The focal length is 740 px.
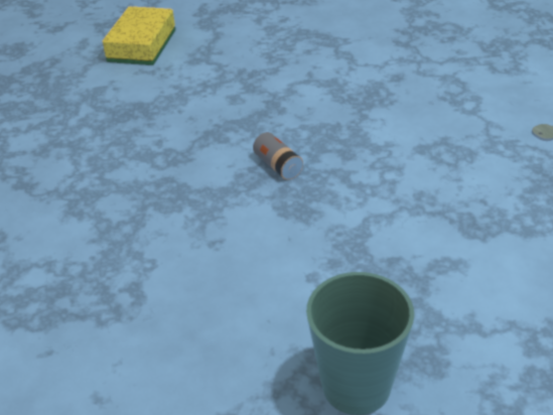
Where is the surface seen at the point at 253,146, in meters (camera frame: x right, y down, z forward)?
(-0.023, -0.060, 0.729)

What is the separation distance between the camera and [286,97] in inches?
32.46

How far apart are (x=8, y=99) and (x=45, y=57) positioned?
0.094 m

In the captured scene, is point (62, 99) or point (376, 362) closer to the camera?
point (376, 362)

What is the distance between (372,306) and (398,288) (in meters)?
0.031

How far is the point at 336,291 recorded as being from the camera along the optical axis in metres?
0.505

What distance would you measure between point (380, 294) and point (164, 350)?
0.564ft

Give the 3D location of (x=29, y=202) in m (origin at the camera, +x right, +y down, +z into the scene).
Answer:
(-0.230, -0.004, 0.702)

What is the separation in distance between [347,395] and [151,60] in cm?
53.0

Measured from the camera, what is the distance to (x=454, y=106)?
79.8cm

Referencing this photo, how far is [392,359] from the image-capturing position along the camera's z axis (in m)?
0.467

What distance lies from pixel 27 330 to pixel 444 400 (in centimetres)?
31.9

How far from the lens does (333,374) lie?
481 millimetres

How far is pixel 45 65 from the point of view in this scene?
89.7 centimetres

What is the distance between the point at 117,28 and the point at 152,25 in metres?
0.042

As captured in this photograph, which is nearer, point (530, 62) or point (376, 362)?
point (376, 362)

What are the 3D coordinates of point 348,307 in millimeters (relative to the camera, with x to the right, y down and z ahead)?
(50, 70, 516)

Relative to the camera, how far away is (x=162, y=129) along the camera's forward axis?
30.93 inches

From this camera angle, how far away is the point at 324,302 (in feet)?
1.647

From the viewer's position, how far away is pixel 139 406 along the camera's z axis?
1.723ft
